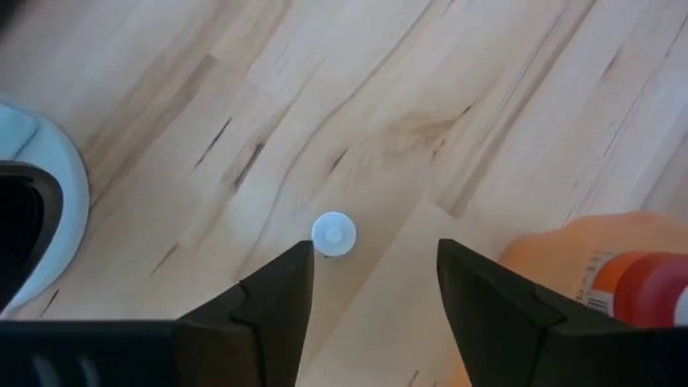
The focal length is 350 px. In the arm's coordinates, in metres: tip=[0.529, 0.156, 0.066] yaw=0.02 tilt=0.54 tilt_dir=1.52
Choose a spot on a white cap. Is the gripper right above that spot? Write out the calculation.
White cap: pixel (333, 231)
Going straight down, the gripper lands at: (362, 260)
Gap right in the picture ≈ -0.014 m
Gap up in the picture ≈ 0.013 m
Picture right, in the arm's axes = (cos(yaw), sin(yaw)) = (cos(0.02), sin(0.02)) = (1.000, 0.020)
Picture up, in the arm's axes = (-sin(yaw), cos(yaw)) = (-0.020, 1.000)
Move = gap right × picture right + gap up × picture up = -0.014 × (1.000, 0.020) + 0.013 × (-0.020, 1.000) = (-0.014, 0.013) m
New position = tip + move = (0.529, 0.156) + (-0.014, 0.013) = (0.515, 0.169) m
Distance to move = √((-0.014)² + 0.013²) = 0.019 m
Lined up (within 0.02 m)? 0.019 < 0.02, so yes
